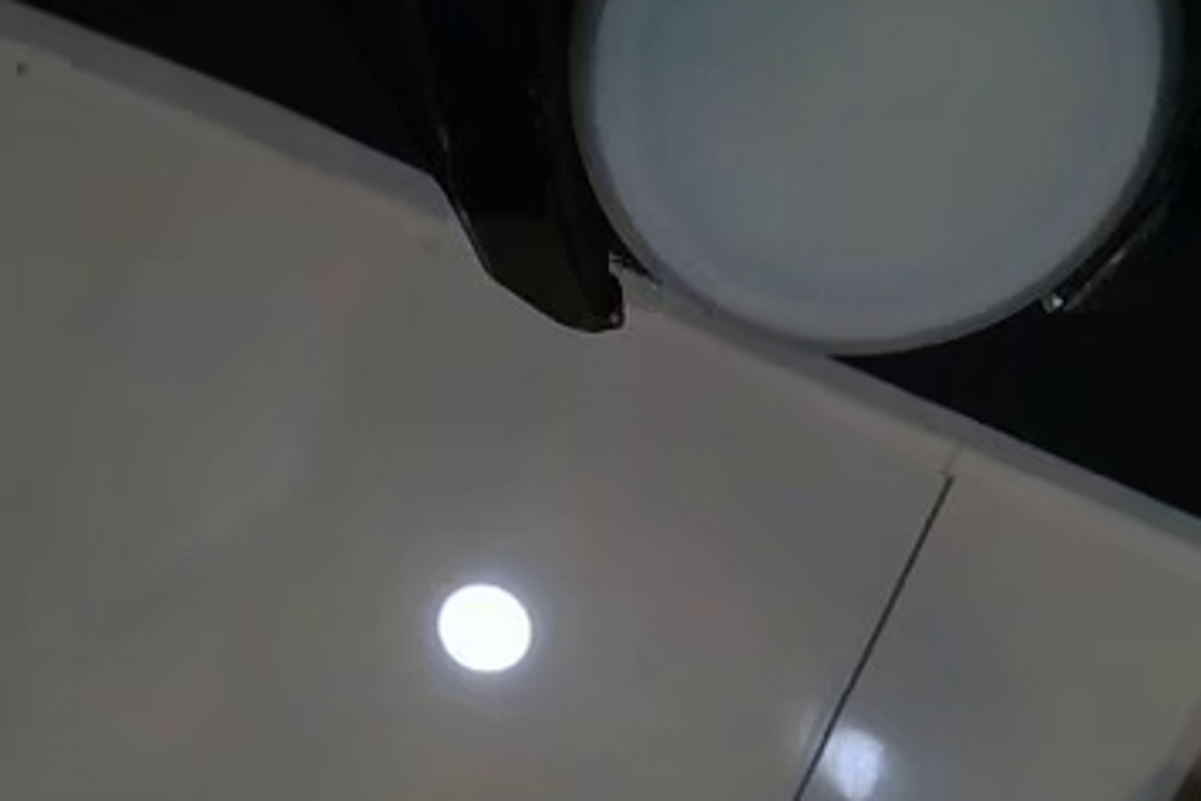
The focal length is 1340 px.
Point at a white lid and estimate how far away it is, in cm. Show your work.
Location: (876, 42)
Endpoints: (587, 54), (1161, 86)
Span in the image = √((1161 - 587)² + (86 - 54)²) = 575 px
Physical span ≈ 3.1 cm
Depth = focal length · physical span / span in the image = 1340 · 3.1 / 575 = 7.2 cm
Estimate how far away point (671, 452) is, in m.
0.749
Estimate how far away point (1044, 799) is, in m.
0.805
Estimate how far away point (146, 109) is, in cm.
70.3
